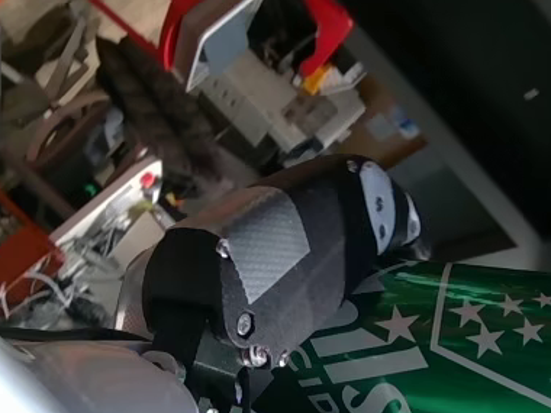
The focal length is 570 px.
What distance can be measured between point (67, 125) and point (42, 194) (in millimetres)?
429

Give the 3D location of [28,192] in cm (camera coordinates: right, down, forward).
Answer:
(-80.4, -4.2, 197.8)

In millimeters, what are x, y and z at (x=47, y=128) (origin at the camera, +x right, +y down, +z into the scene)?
(-849, -287, 2280)

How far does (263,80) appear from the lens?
4057 millimetres

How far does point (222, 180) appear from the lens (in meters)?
2.327

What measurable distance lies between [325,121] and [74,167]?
2.138 meters

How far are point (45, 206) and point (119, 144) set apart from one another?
0.808m

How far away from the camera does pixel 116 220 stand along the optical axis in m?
1.945

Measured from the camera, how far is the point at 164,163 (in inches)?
86.66

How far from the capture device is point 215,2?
178.9 cm

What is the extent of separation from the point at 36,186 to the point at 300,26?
3.261 ft

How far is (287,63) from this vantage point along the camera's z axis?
6.658 ft

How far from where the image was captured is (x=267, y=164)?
199.34 inches

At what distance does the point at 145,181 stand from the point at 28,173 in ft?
1.318

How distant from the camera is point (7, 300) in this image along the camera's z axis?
145.2cm

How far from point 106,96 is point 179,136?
0.329 meters

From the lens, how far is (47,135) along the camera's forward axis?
2249mm

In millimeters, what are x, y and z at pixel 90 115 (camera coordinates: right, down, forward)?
(-683, -335, 2259)
